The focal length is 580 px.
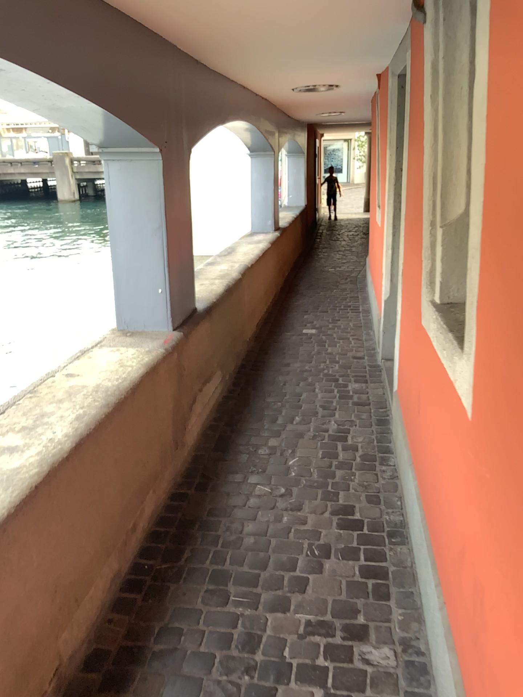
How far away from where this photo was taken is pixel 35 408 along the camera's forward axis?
6.57ft

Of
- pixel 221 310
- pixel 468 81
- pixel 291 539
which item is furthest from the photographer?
pixel 221 310

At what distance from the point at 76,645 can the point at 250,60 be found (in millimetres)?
2875

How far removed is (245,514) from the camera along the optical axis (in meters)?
2.50

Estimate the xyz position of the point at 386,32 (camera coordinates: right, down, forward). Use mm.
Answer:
(593, -1446, 2730)

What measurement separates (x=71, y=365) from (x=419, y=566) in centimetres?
157

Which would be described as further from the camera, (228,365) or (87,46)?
(228,365)

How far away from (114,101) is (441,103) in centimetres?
115

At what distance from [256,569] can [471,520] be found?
1116mm

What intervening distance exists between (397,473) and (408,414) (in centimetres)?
33

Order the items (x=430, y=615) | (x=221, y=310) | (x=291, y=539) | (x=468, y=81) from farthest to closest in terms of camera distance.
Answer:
(x=221, y=310), (x=291, y=539), (x=430, y=615), (x=468, y=81)

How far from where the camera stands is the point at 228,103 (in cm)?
396

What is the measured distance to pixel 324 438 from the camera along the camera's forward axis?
3.13 m

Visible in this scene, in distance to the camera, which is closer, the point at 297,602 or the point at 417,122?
the point at 297,602

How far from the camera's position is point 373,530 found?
2.36 m

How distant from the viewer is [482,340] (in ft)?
3.60

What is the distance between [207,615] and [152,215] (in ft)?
5.82

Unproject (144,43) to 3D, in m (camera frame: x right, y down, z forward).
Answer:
(-0.47, -1.22, 2.38)

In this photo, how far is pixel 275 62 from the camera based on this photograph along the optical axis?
332cm

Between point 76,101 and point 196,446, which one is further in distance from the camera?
point 196,446

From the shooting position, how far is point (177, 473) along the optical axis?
282 centimetres

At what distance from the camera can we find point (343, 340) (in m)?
4.70

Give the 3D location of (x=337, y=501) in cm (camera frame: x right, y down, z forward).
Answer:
(34, 71, 257)
